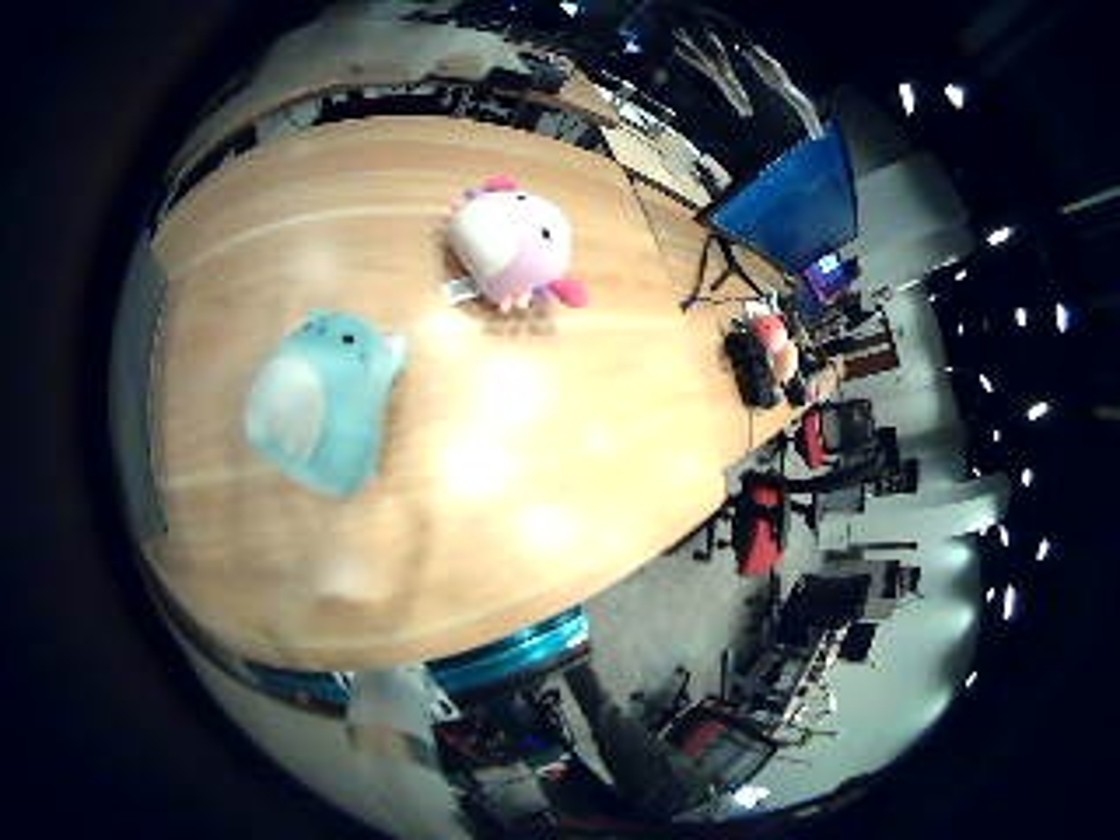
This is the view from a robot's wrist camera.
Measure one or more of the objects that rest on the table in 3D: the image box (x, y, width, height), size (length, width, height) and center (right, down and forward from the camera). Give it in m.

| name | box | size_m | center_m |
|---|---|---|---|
| pink plush toy | [448, 175, 140, 137] | [0.185, 0.095, 0.091] | [-0.061, -0.172, 0.227] |

